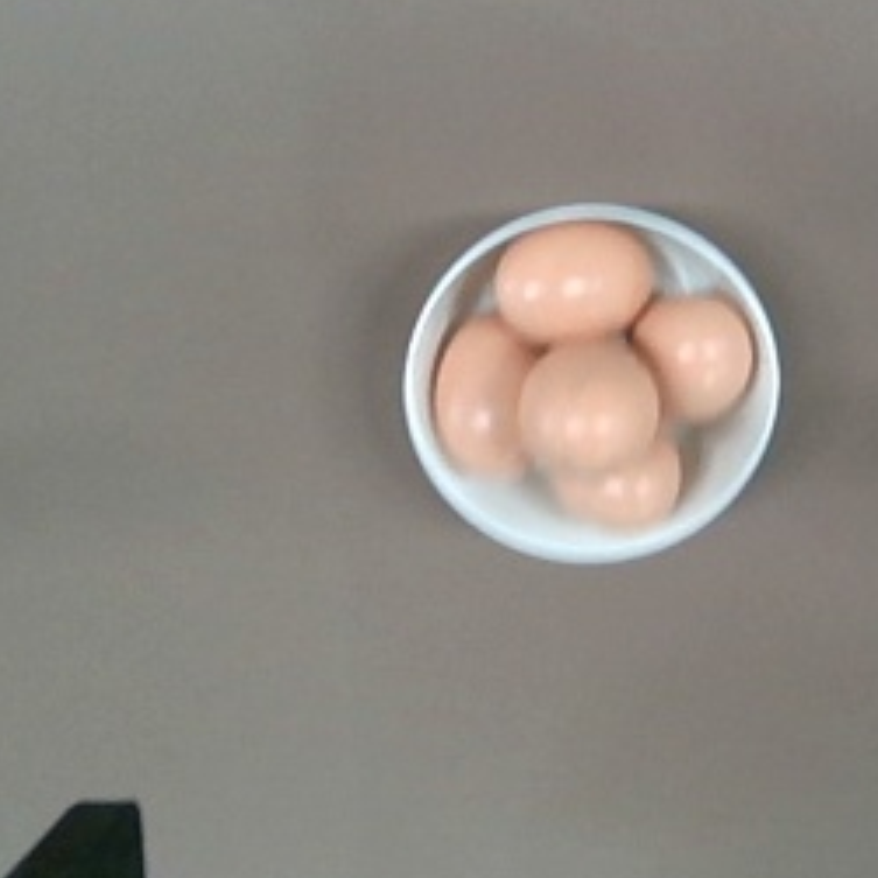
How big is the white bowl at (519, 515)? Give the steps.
True size ~ 12.1 cm
Edge pixels: (404, 383), (778, 383)
Apparent size = 778 - 404 = 374 px
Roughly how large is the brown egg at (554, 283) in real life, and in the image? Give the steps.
True size ~ 4.9 cm
Edge pixels: (498, 290), (651, 271)
Apparent size = sqrt((651 - 498)**2 + (290 - 271)**2) = 154 px
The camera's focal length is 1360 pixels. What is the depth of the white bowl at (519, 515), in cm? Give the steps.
Depth = focal length * true size / apparent size = 1360 * 12.1 / 374 = 44.0 cm
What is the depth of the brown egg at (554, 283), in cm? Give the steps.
Depth = focal length * true size / apparent size = 1360 * 4.9 / 154 = 43.3 cm
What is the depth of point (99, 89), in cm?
43.8
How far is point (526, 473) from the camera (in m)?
0.463
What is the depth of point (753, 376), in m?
0.445
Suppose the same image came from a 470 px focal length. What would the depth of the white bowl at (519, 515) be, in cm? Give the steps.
Depth = focal length * true size / apparent size = 470 * 12.1 / 374 = 15.2 cm
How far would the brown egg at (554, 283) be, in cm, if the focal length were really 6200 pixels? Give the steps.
Depth = focal length * true size / apparent size = 6200 * 4.9 / 154 = 197.3 cm
